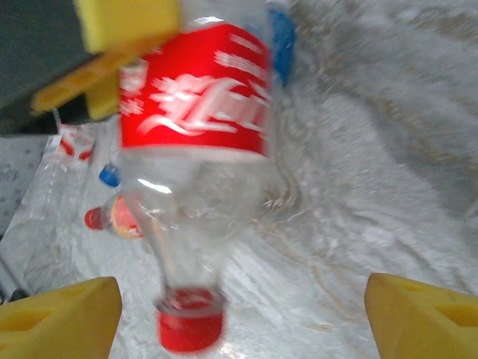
Tell me how wide the red label at pixel 198,91 is.
1: 6.0 cm 2: 19.2 cm 3: 10.7 cm
1

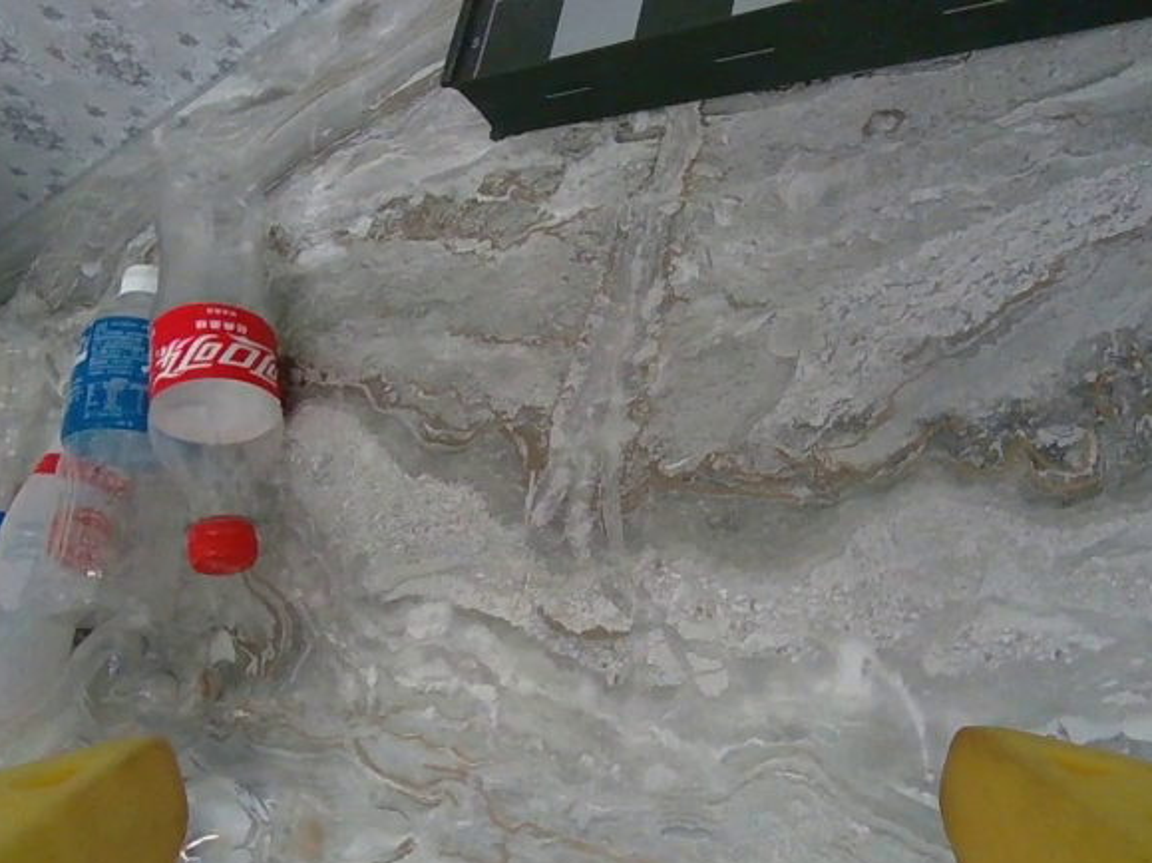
Tell me how wide the red cap is.
1: 0.9 cm 2: 5.1 cm 3: 2.9 cm 4: 1.6 cm
3

